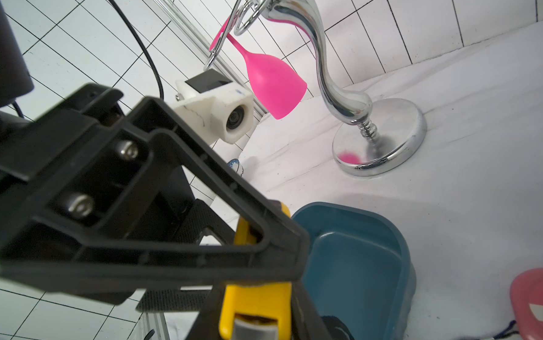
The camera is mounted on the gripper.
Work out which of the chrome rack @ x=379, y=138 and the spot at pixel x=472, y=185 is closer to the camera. the spot at pixel x=472, y=185
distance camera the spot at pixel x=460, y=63 around 36.6 cm
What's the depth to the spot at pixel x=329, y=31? around 47.8 cm
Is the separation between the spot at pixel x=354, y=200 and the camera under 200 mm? no
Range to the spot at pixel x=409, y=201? around 29.3 cm
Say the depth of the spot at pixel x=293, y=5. around 25.0 cm
